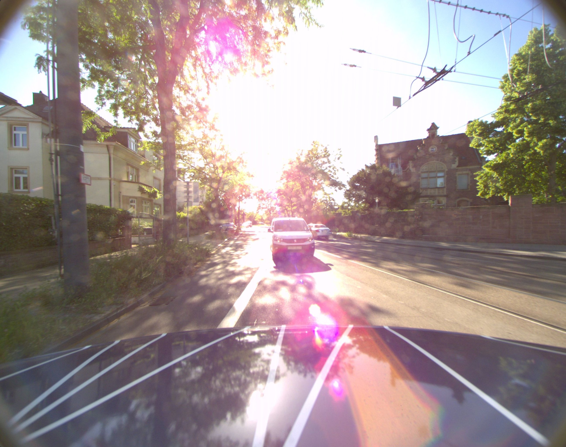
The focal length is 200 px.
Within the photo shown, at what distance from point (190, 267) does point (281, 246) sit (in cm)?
340

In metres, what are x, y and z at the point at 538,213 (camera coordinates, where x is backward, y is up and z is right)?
(-10.54, 0.66, 13.48)

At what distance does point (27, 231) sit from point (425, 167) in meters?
43.2

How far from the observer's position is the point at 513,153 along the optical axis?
1412 cm

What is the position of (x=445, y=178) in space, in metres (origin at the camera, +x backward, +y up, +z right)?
(-32.76, 7.72, 26.61)

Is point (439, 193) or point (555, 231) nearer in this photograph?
point (555, 231)

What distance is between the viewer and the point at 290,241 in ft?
25.5

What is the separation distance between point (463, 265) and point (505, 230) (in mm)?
7237

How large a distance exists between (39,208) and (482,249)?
60.6ft

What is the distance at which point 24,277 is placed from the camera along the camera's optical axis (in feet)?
18.3

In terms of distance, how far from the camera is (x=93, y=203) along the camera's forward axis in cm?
1640

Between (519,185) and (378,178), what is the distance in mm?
12171

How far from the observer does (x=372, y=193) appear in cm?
2650

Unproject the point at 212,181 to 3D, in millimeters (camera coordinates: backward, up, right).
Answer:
(-18472, 4137, -6623)

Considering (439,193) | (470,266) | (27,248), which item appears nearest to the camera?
(27,248)

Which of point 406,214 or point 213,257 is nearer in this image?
point 213,257

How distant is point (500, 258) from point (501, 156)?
12.6m

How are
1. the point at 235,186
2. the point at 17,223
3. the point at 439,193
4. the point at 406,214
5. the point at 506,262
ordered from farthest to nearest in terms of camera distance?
the point at 439,193, the point at 235,186, the point at 406,214, the point at 506,262, the point at 17,223

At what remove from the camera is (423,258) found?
8.87 m

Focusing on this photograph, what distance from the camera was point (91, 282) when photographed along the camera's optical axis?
412cm

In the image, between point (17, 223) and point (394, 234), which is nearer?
point (17, 223)

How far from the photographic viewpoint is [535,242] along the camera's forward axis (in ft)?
34.7

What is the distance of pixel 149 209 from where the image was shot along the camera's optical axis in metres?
20.5
